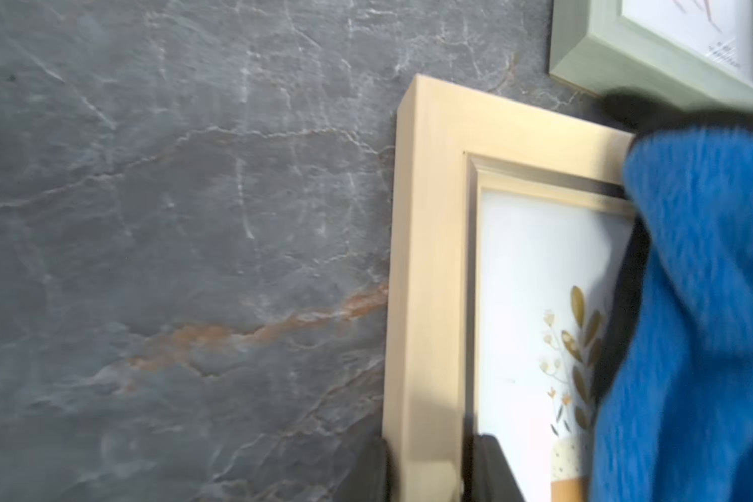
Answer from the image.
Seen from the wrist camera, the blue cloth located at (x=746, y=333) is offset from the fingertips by 8.4 centimetres to the right.
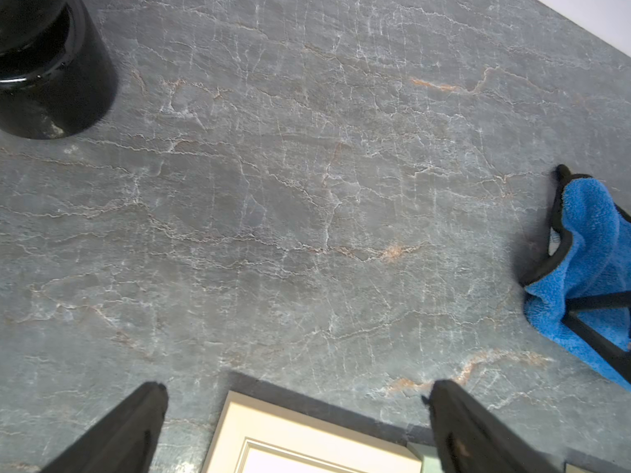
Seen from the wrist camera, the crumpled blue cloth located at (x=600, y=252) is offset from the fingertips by 28.9 centimetres to the right.
